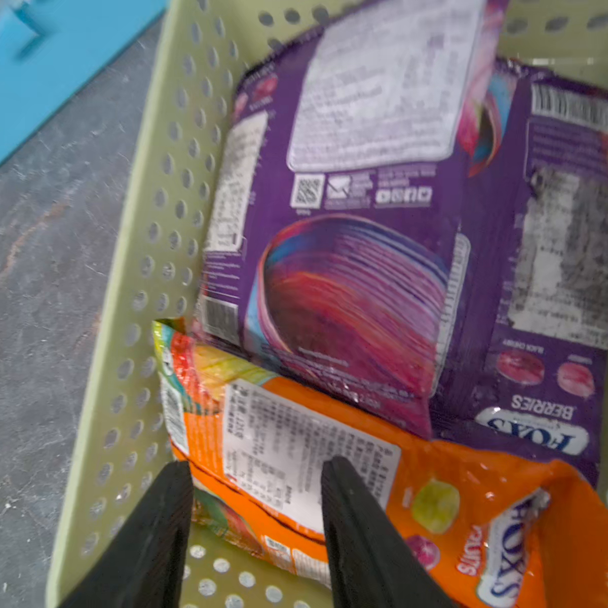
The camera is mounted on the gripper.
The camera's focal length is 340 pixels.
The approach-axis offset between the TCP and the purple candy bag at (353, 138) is 2.6in.
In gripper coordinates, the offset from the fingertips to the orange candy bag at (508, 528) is 2.8in to the right, 0.4in down and 0.2in back.
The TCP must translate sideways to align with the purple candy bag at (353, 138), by 1.3in to the right.
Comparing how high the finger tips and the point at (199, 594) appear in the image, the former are higher.
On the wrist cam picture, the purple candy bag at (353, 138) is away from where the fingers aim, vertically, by 3.2in up.
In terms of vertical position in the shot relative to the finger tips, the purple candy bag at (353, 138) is further up.
